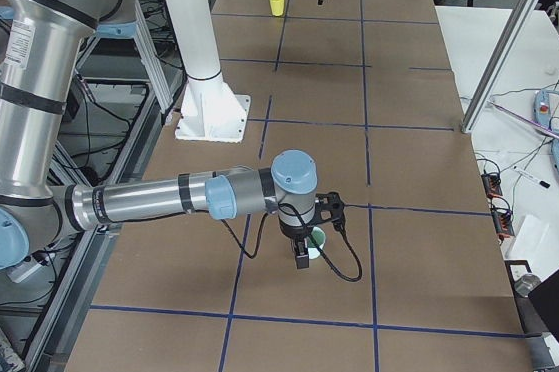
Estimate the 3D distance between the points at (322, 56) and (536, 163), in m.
1.035
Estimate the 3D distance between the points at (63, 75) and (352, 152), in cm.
98.7
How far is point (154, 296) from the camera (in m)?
1.056
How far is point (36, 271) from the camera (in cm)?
187.3
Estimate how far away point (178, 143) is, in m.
1.401
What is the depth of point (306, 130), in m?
1.451
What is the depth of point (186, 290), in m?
1.065
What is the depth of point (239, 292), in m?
1.061
